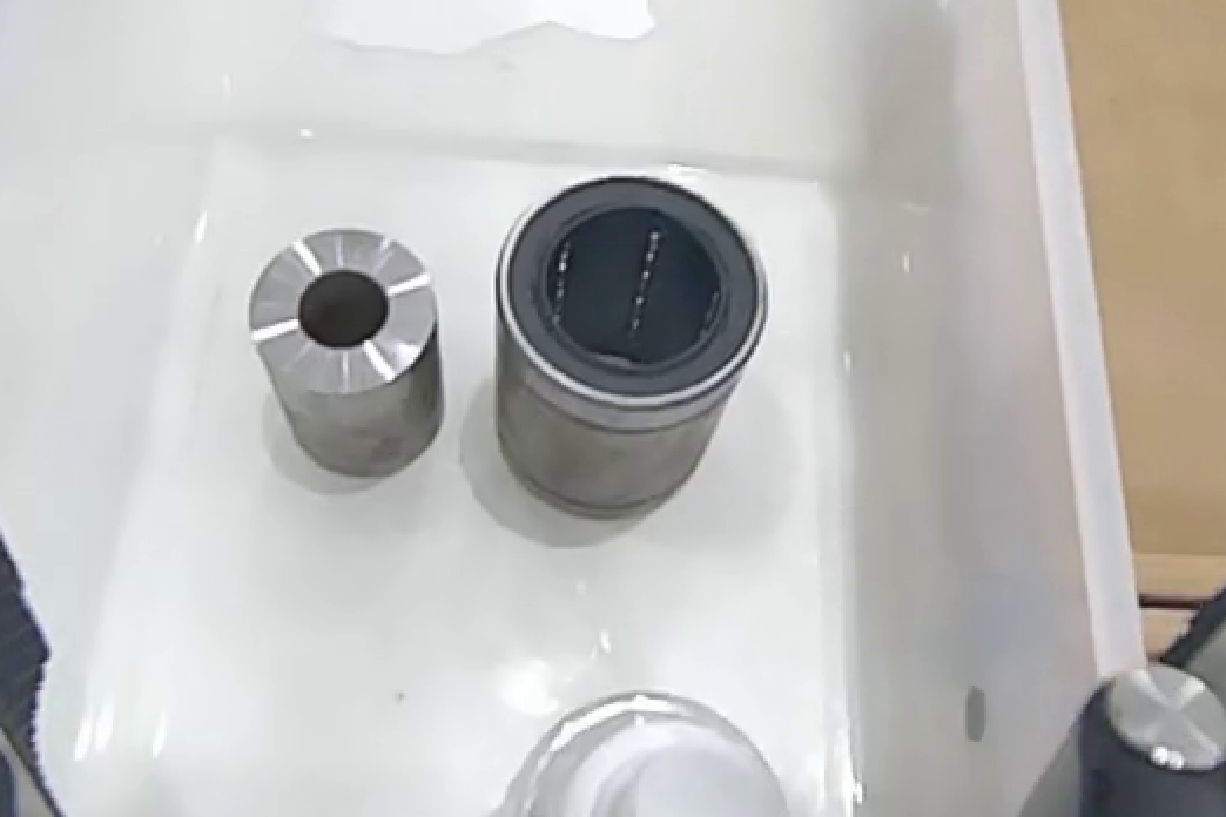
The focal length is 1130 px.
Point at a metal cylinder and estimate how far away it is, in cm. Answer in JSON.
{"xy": [630, 299], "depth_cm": 24.6}
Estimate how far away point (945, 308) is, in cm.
24.0
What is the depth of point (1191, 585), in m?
0.201
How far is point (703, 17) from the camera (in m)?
0.263
